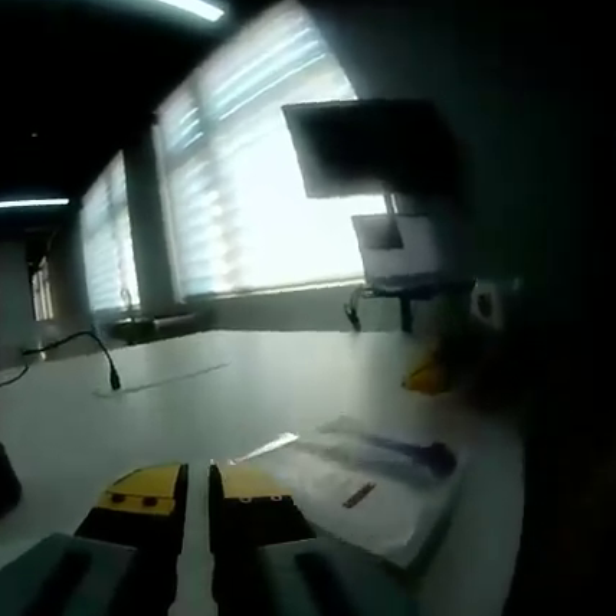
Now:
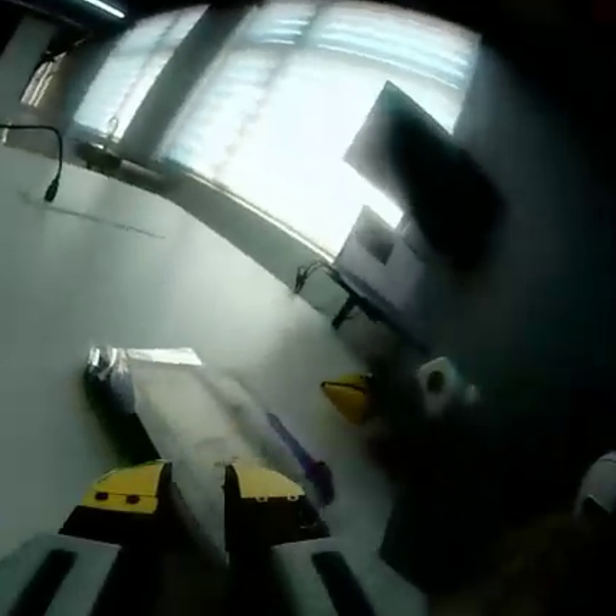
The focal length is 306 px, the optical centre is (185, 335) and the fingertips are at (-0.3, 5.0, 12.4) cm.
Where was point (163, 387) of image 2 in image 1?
[273, 468]
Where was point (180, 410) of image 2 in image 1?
[290, 476]
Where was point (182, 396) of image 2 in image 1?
[289, 466]
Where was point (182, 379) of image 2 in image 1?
[286, 454]
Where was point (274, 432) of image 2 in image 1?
[375, 448]
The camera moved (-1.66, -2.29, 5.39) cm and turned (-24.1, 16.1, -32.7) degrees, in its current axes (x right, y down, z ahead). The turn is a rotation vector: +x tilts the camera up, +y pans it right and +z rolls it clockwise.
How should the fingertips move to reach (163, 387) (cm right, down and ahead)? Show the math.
In image 1: (273, 468)
Lens distortion: too large to triangulate
Depth ~ 18.9 cm
Right of the camera = (x - centre x) * depth / focal length = (163 - 185) * 18.9 / 306 = -1.4 cm
Down from the camera = (y - centre y) * depth / focal length = (387 - 335) * 18.9 / 306 = 3.2 cm
From the fingertips = (right, down, depth) - fingertips = (-1.4, 3.2, 18.9) - (-0.3, 5.0, 12.4) = (-1.1, -1.8, 6.5) cm
Between the fingers? no
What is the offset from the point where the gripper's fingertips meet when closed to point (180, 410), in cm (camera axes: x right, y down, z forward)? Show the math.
In image 1: (290, 476)
Lens distortion: too large to triangulate
Depth ~ 17.8 cm
Right of the camera = (x - centre x) * depth / focal length = (180 - 185) * 17.8 / 306 = -0.3 cm
Down from the camera = (y - centre y) * depth / focal length = (410 - 335) * 17.8 / 306 = 4.4 cm
From the fingertips = (right, down, depth) - fingertips = (-0.3, 4.4, 17.8) - (-0.3, 5.0, 12.4) = (0.0, -0.6, 5.4) cm
Between the fingers? no
